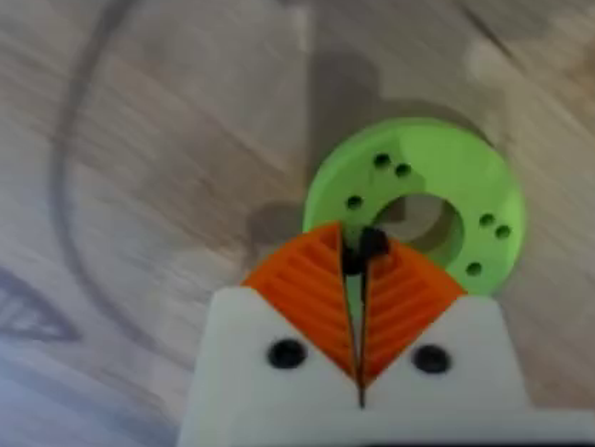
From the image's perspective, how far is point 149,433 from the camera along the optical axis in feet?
0.89

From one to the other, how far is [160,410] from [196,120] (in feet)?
0.48

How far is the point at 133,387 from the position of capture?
0.845 feet

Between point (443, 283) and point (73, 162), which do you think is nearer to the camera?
point (443, 283)

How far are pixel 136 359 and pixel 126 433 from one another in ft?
0.15

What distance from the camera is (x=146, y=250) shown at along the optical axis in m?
0.23

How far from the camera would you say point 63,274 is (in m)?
0.23

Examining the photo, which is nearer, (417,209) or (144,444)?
(417,209)

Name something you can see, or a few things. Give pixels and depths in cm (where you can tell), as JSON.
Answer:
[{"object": "screw", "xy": [368, 240]}, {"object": "green disc", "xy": [478, 204], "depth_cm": 19.8}]

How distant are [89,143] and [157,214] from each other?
0.04 metres

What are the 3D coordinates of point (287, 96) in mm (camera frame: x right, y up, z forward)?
(-3, 48, 198)

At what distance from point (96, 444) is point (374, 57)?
0.23m

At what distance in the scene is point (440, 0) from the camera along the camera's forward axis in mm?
182

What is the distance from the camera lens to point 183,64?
19.5cm

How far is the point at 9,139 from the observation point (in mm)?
209

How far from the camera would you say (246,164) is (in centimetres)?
21.0

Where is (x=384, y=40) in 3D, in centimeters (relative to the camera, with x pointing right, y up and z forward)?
(3.2, 6.7, 18.9)
